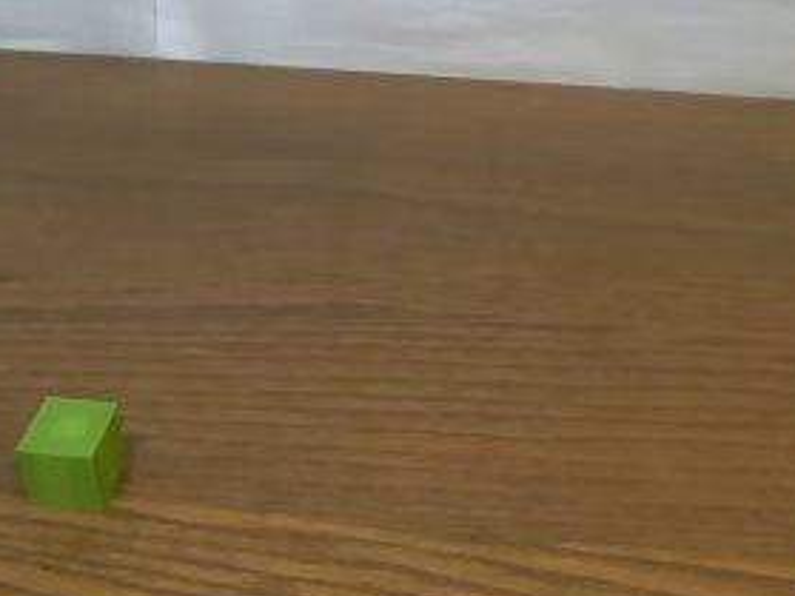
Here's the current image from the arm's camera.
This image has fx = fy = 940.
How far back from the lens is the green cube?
308 mm
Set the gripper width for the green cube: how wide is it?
34 mm
